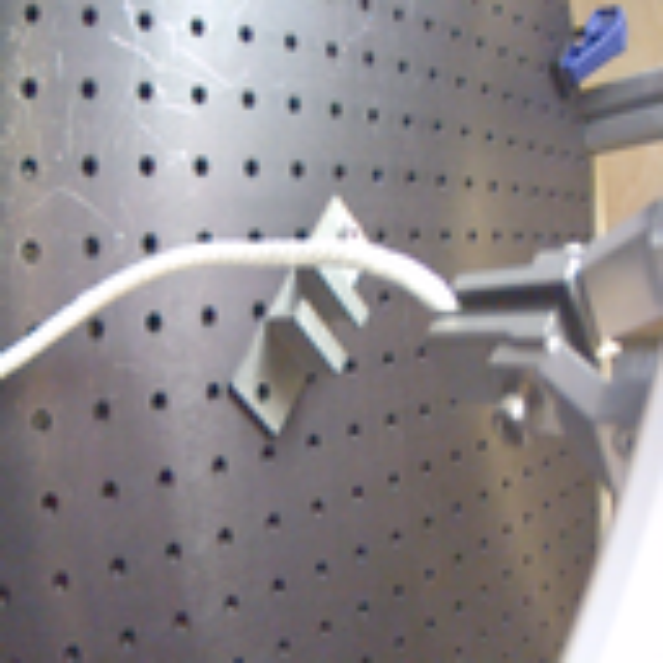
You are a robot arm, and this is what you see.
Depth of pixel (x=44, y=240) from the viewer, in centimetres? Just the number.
19.1
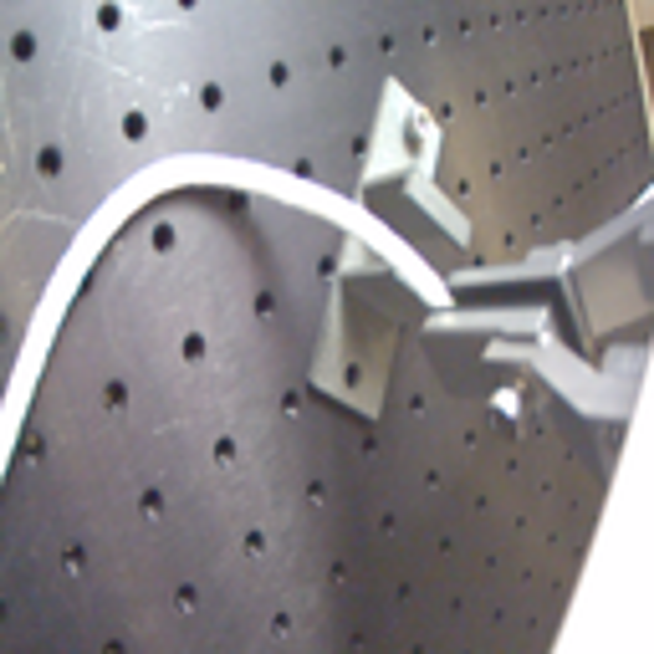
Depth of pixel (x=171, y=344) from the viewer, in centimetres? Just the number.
14.5
